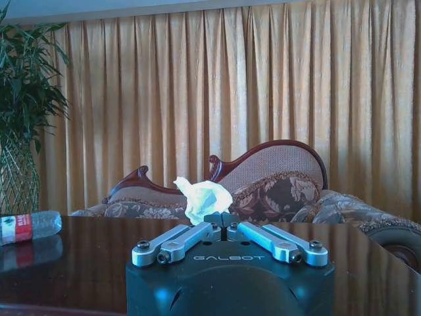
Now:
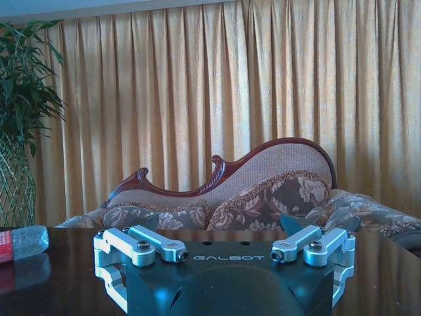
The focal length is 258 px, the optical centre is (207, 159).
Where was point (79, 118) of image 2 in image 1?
[82, 116]
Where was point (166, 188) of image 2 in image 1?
[165, 186]
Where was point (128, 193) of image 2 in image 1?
[128, 189]
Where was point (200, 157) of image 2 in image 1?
[199, 157]
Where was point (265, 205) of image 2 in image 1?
[258, 203]
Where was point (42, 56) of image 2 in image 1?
[49, 57]
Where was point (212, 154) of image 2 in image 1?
[210, 154]
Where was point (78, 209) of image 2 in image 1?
[79, 204]
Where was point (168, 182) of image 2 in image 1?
[167, 179]
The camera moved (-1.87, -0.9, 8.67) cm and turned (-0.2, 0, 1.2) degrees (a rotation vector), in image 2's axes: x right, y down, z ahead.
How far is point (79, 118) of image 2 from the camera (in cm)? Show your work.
In image 1: (82, 116)
Lens distortion: small
Corrected for the turn = (82, 116) rotated by (0.2, 0, -1.2) degrees = (81, 118)
Shift in x = 81 - 79 = 2 px, too small to triangulate
Depth by eye: about 256.7 cm
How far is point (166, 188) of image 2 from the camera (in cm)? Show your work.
In image 1: (165, 186)
Lens distortion: small
Corrected for the turn = (165, 186) rotated by (0.2, 0, -1.2) degrees = (166, 186)
Shift in y = 186 - 188 = -2 px, too small to triangulate
Depth by eye: about 246.9 cm
